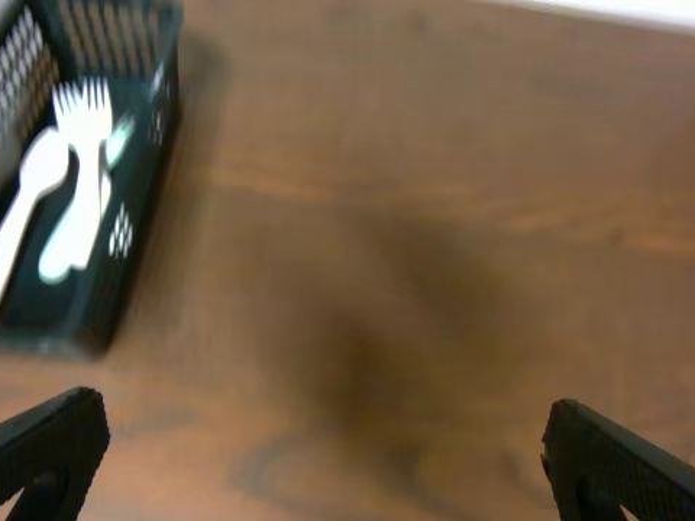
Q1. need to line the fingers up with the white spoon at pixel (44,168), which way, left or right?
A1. Left.

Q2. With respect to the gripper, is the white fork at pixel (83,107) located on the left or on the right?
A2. Left.

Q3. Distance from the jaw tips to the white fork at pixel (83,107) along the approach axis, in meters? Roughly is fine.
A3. 0.34 m.

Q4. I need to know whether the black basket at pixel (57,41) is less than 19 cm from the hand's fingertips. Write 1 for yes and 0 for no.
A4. 0

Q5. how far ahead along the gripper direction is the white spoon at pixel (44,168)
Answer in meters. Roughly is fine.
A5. 0.30 m.

